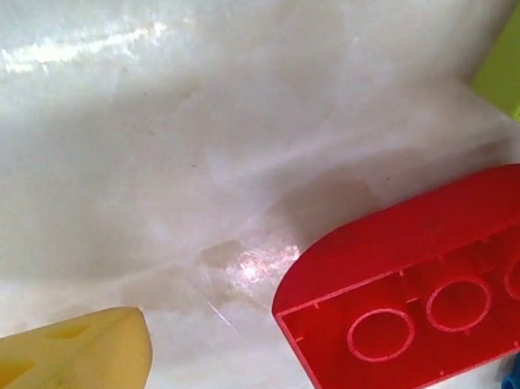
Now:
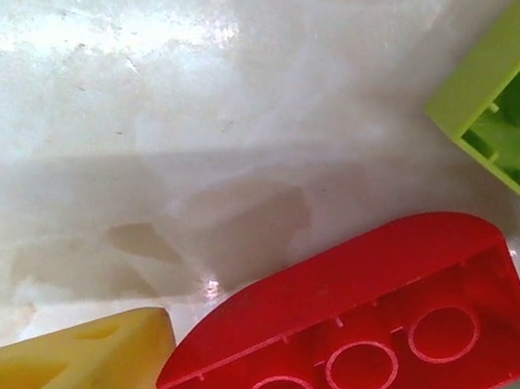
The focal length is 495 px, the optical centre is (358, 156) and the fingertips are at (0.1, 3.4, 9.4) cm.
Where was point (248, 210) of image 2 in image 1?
[321, 209]
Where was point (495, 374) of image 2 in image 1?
out of view
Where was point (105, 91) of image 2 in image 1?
[174, 132]
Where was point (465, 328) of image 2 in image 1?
out of view
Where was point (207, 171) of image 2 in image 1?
[278, 184]
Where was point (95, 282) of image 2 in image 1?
[198, 299]
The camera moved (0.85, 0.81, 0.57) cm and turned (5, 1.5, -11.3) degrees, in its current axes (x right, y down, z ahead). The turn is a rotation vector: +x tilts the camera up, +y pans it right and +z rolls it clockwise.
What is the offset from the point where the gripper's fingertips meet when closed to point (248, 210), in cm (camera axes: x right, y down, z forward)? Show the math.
Match in image 1: (321, 209)
Lens distortion: small
With the camera's turn undone = (321, 209) rotated by (-5, -1.5, 11.3) degrees = (293, 243)
Parallax in x = 293 - 248 = 45 px
Pixels from centre = 293 - 358 = -65 px
Depth = (focal length * move right - pixels from centre * move ahead) / parallax = (495 * 0.85 - (-65) * 0.57) / 45 = (420.75 - (-37.05)) / 45 = 457.8 / 45 = 10.2 cm
Right of the camera = (x - centre x) * depth / focal length = (248 - 358) * 10.2 / 495 = -2.3 cm
Down from the camera = (y - centre y) * depth / focal length = (210 - 156) * 10.2 / 495 = 1.1 cm
Offset = (right, down, depth) - fingertips = (-2.3, 1.1, 10.2) - (0.1, 3.4, 9.4) = (-2.4, -2.3, 0.8) cm
Between the fingers? no
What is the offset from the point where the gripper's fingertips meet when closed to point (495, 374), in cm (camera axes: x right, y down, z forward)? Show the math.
Match in image 1: out of view, so can't triangulate
Depth by eye ~ 9.0 cm
Right of the camera = (x - centre x) * depth / focal length = (495 - 358) * 9.0 / 495 = 2.5 cm
Down from the camera = (y - centre y) * depth / focal length = (374 - 156) * 9.0 / 495 = 4.0 cm
Offset = (right, down, depth) - fingertips = (2.5, 4.0, 9.0) - (0.1, 3.4, 9.4) = (2.4, 0.6, -0.4) cm
Between the fingers? maybe
